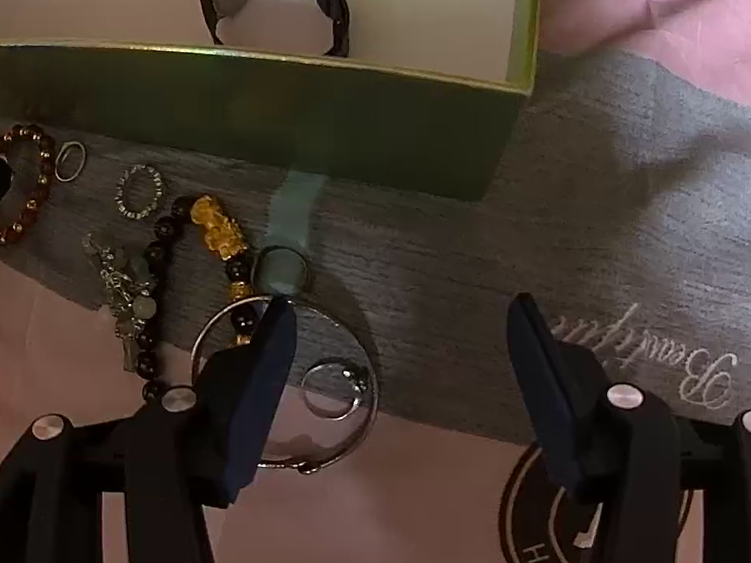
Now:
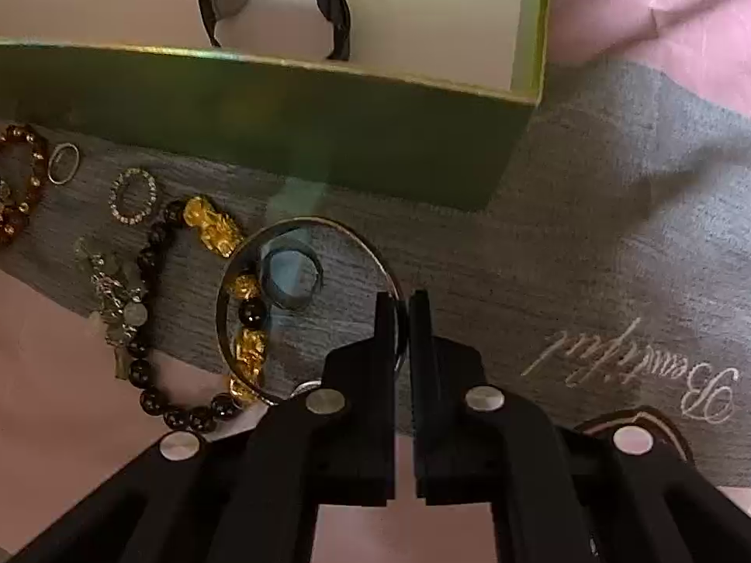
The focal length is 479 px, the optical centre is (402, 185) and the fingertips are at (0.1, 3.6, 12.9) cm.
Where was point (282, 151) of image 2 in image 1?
[285, 145]
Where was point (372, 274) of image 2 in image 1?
[374, 263]
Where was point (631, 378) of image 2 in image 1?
[628, 362]
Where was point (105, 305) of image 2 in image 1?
[115, 298]
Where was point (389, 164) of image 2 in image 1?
[386, 153]
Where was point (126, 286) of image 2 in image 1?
[134, 280]
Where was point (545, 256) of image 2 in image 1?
[542, 244]
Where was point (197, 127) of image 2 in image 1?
[201, 123]
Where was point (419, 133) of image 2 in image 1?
[413, 120]
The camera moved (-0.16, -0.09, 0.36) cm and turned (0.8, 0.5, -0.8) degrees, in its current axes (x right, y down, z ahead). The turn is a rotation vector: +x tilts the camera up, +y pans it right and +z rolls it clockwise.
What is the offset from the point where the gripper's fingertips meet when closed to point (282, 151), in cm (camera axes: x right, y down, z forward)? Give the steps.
In image 1: (285, 145)
Lens distortion: small
Without the rotation = (285, 145) rotated by (-0.8, -0.5, 0.8) degrees = (281, 150)
Parallax in x = 281 - 282 = -1 px, too small to triangulate
Depth ≈ 13.8 cm
Right of the camera = (x - centre x) × depth / focal length = (282 - 402) × 13.8 / 479 = -3.5 cm
Down from the camera = (y - centre y) × depth / focal length = (151 - 185) × 13.8 / 479 = -1.0 cm
Offset = (right, down, depth) - fingertips = (-3.5, -1.0, 13.8) - (0.1, 3.6, 12.9) = (-3.6, -4.6, 0.9) cm
Between the fingers? no
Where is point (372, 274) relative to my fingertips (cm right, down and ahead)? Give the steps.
In image 1: (374, 263)
Lens distortion: small
Without the rotation = (374, 263) rotated by (-0.8, -0.5, 0.8) degrees = (369, 269)
Parallax in y = 269 - 274 = -5 px, too small to triangulate
Depth ≈ 14.8 cm
Right of the camera = (x - centre x) × depth / focal length = (372 - 402) × 14.8 / 479 = -0.9 cm
Down from the camera = (y - centre y) × depth / focal length = (274 - 185) × 14.8 / 479 = 2.7 cm
Offset = (right, down, depth) - fingertips = (-0.9, 2.7, 14.8) - (0.1, 3.6, 12.9) = (-1.0, -0.9, 1.9) cm
Between the fingers? no
